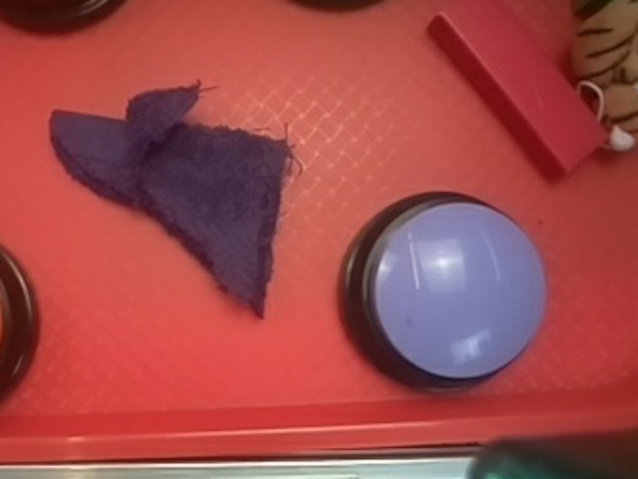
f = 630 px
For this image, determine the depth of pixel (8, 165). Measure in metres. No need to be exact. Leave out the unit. 0.27
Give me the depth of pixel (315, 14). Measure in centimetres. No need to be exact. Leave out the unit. 31
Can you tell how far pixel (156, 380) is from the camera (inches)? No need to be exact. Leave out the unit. 11
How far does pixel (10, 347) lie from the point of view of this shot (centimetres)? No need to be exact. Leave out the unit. 25
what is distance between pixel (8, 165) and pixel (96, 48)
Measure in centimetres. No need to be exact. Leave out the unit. 7
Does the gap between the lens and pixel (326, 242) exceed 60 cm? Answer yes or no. no
